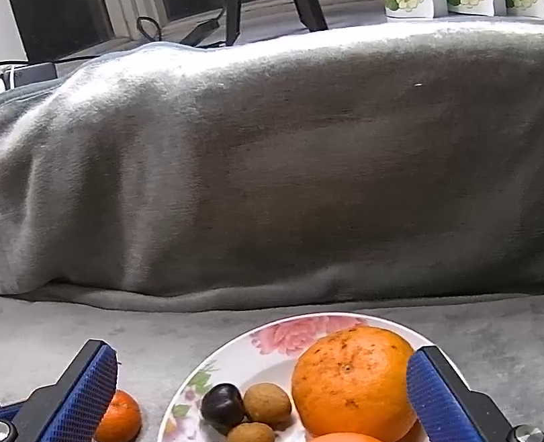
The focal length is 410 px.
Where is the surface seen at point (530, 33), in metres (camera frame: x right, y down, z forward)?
(0.161, -0.117, 0.200)

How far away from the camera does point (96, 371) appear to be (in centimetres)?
9.4

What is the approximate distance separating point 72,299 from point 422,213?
13.72 inches

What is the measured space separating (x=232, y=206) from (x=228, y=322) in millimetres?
100

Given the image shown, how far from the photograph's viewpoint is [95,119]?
284 millimetres

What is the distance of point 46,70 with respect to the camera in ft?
1.249

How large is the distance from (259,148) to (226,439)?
18.1cm

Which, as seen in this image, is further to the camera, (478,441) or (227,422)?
(227,422)

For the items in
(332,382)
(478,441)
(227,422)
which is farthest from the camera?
(227,422)

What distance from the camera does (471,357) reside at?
0.247m

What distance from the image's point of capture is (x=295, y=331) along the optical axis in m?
0.272

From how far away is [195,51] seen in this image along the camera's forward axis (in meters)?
0.284

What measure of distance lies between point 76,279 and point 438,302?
13.69 inches

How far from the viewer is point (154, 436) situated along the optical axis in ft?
0.806

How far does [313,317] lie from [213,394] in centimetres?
8.5

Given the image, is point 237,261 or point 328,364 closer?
point 328,364

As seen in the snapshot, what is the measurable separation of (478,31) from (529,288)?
7.79 inches

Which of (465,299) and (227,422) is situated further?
(465,299)

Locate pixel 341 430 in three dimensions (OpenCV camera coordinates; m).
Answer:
(0.035, 0.103, 0.183)

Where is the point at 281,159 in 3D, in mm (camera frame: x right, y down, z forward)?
(6, -40, 267)

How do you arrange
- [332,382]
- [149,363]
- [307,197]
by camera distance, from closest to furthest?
1. [332,382]
2. [307,197]
3. [149,363]

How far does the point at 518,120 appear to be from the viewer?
219mm

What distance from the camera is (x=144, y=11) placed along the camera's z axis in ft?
3.154
